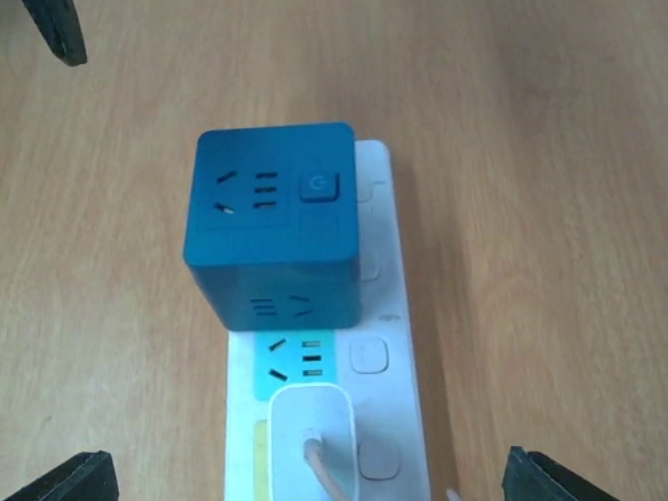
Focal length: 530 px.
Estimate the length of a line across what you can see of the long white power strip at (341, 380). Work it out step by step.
Actual span ≈ 7.6 cm
Edges: (229, 380), (416, 380)
Apparent span = 416 - 229 = 187 px
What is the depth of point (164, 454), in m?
0.23
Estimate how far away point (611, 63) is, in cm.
31.7
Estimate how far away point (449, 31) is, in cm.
33.7
